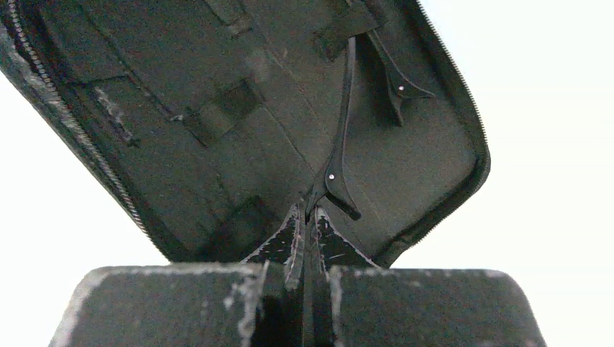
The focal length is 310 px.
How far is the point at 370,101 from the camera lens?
186 mm

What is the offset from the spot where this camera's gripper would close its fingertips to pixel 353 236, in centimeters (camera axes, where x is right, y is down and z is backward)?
(2.7, 2.0, -4.1)

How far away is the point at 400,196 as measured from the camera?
0.651 feet

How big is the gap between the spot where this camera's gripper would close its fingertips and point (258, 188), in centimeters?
3.4

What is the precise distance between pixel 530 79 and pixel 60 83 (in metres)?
0.273

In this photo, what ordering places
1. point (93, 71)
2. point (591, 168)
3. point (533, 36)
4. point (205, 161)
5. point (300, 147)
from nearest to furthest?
1. point (93, 71)
2. point (205, 161)
3. point (300, 147)
4. point (533, 36)
5. point (591, 168)

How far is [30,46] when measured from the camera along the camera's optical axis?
0.384ft

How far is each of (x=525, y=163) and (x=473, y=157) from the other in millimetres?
48

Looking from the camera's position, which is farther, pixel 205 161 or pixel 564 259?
pixel 564 259

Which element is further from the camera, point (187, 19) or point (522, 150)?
point (522, 150)

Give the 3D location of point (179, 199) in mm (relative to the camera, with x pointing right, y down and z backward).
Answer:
(-62, 12, -149)

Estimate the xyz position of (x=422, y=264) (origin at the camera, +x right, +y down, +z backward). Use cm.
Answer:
(7.8, 6.2, -21.5)

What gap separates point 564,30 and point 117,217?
315 millimetres

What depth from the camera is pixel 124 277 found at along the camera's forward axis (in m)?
0.034

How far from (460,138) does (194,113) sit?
0.166 metres

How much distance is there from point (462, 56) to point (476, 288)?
208 mm

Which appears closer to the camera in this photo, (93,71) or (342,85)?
(93,71)

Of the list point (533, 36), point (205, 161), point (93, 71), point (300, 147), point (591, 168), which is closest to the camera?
point (93, 71)

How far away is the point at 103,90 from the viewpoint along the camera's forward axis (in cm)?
13.0

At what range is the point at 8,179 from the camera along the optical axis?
0.492 ft

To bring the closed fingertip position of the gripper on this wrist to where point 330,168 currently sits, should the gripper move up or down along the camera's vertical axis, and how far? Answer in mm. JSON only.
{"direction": "up", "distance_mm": 21}

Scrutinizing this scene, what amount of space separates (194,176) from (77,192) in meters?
0.063

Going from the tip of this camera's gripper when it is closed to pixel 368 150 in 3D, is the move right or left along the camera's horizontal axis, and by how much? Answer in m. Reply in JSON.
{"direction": "right", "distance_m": 0.036}

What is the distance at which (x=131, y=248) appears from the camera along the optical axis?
0.550 ft

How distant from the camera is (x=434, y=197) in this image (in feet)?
0.677

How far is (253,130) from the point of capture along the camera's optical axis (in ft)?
0.540

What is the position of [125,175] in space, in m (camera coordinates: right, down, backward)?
(-0.080, 0.000, -0.135)
